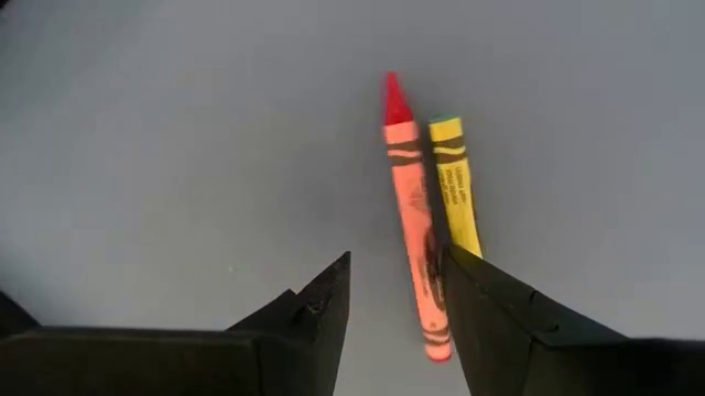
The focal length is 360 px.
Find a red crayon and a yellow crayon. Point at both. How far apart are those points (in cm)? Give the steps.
Red crayon: pixel (413, 209), depth ≈ 10.6 cm
Yellow crayon: pixel (456, 188), depth ≈ 10.1 cm
Gap across the image ≈ 1.3 cm
Depth gap = 10.6 − 10.1 = 0.5 cm
Distance = √(gap across the image² + depth gap²) = √(1.3² + 0.5²) = 1.4 cm
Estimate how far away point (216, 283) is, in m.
0.126
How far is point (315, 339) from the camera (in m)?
0.064
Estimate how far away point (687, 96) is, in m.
0.097
